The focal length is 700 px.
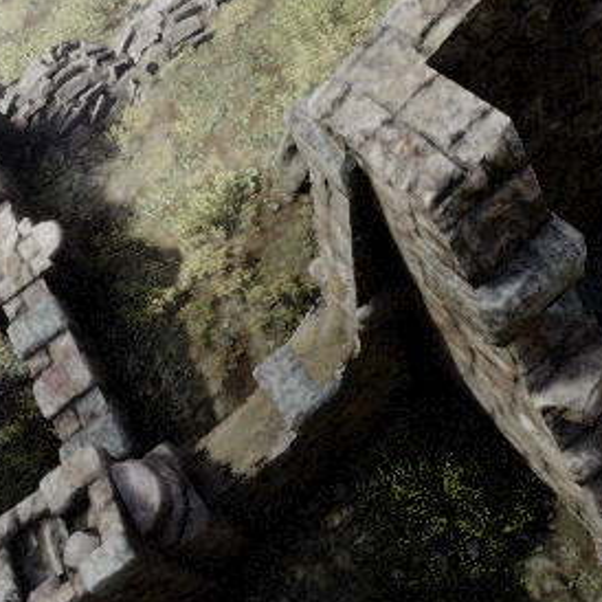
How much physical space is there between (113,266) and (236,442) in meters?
5.54

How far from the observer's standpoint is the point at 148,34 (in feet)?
48.9

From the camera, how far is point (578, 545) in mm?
7571

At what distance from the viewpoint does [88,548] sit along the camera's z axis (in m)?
6.70

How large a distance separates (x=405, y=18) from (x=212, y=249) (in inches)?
276

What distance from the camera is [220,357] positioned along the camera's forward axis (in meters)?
10.4

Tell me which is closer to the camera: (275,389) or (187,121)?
(275,389)

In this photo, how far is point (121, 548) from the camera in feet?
21.1

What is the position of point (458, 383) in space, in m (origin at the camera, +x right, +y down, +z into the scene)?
(1.71, 0.84, 7.98)

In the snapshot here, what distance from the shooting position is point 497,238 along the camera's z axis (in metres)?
4.53

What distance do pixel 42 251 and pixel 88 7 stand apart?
8.99 meters

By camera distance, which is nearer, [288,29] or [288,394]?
[288,394]

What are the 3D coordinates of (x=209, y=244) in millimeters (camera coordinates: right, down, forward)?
(-1483, -959, 11323)

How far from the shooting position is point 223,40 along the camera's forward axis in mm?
13812

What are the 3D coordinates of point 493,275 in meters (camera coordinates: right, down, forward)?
(1.25, -0.19, 4.66)

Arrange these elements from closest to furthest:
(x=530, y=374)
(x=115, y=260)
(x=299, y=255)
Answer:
(x=530, y=374) → (x=299, y=255) → (x=115, y=260)

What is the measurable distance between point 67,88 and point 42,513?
34.1 feet

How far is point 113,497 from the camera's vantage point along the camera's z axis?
6.93 meters

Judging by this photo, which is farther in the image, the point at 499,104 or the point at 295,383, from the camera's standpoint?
the point at 295,383

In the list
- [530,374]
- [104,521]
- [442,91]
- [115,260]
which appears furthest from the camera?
[115,260]

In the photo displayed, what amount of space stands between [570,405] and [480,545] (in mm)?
3120

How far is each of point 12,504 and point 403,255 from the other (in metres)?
7.76

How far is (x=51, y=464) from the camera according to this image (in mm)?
10797
